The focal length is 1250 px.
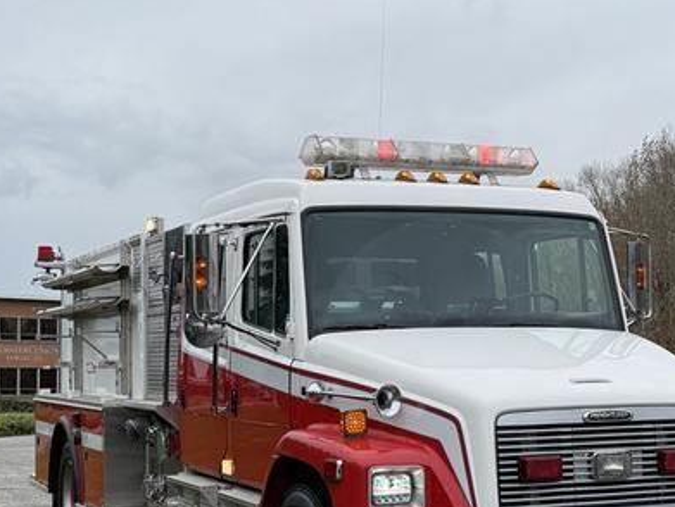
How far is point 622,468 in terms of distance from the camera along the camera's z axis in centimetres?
591

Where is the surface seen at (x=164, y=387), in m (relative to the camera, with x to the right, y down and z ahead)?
(-1.29, 1.00, 9.42)

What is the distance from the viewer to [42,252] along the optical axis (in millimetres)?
12833

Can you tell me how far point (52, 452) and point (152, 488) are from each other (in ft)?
8.51

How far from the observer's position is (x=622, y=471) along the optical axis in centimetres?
591

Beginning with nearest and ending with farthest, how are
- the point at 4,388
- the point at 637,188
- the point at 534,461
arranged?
the point at 534,461 → the point at 637,188 → the point at 4,388

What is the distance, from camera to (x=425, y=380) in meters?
6.06

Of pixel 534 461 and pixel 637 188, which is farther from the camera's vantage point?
pixel 637 188

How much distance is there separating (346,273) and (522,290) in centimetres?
106

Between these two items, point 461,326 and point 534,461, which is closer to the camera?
point 534,461

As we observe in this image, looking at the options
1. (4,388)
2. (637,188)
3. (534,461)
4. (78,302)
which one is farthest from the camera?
(4,388)

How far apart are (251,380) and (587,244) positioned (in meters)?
2.25

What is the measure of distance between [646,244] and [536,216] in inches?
28.8

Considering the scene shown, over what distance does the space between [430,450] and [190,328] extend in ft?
10.2

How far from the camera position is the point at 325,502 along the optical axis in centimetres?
622

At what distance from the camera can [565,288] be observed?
7501 millimetres

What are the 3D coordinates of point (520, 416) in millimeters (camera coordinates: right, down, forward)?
(861, 767, 5826)

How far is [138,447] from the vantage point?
33.0ft

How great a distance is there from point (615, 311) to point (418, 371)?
1943mm

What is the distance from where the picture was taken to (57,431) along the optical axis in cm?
1190

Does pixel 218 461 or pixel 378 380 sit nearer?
pixel 378 380

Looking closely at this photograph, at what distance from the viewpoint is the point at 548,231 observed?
25.1ft

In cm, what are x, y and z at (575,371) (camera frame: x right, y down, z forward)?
(120, 59, 624)
